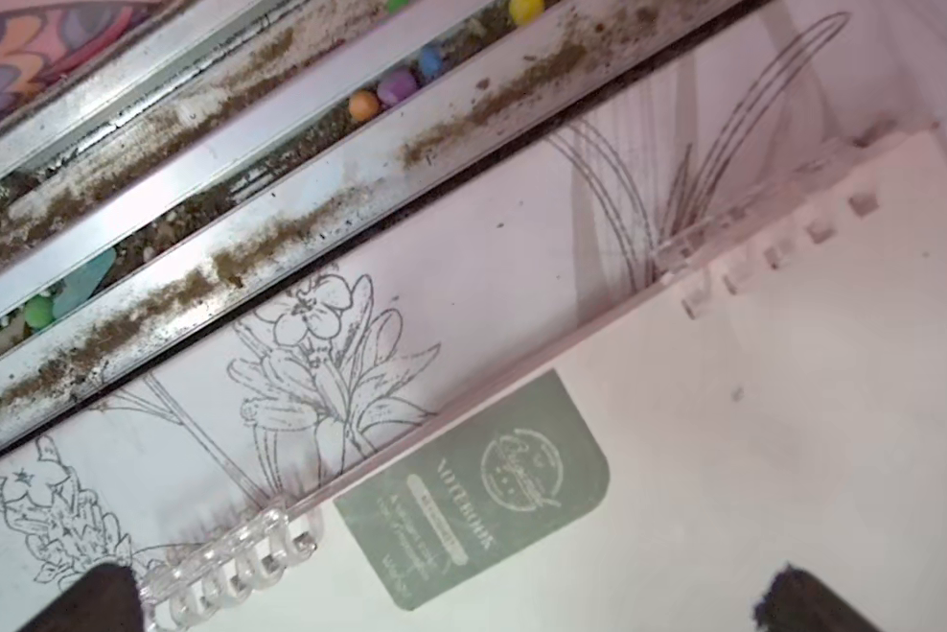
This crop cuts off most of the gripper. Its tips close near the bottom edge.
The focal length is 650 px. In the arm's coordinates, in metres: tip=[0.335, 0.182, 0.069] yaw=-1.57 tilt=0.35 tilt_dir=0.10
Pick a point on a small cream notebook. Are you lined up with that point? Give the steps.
Small cream notebook: at (833, 425)
Spot straight below the gripper: (463, 448)
Gap right in the picture ≈ 0.082 m
Gap up in the picture ≈ 0.006 m
Picture right, in the arm's axes = (cos(yaw), sin(yaw)) = (cos(-1.57), sin(-1.57)) = (0.001, -1.000)
Picture up, in the arm's axes = (-sin(yaw), cos(yaw)) = (1.000, 0.001)
Move = gap right · picture right + gap up · picture up = 0.082 · (0.001, -1.000) + 0.006 · (1.000, 0.001) = (0.006, -0.082) m
Goal = tip + move = (0.335, 0.182) + (0.006, -0.082) = (0.341, 0.100) m
Length of the move = √(0.006² + (-0.082)²) = 0.082 m
Lined up (within 0.02 m)? 0.082 ≥ 0.02, so no
